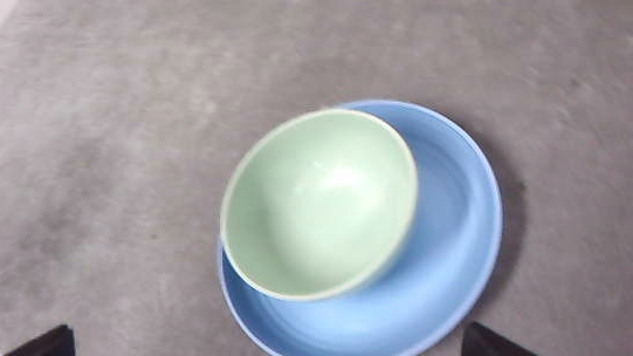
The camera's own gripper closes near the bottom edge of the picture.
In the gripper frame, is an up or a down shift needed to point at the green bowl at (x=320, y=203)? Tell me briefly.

It's down in the gripper's frame.

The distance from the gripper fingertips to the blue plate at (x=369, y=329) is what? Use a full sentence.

From the fingertips, the distance to the blue plate comes to 23.4 centimeters.

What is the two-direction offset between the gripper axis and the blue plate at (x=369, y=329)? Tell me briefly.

It's 6.5 centimeters right and 12.2 centimeters down.

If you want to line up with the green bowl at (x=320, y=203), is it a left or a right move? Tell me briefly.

The green bowl lies to the gripper's right.

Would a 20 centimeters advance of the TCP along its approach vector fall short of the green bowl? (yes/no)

yes

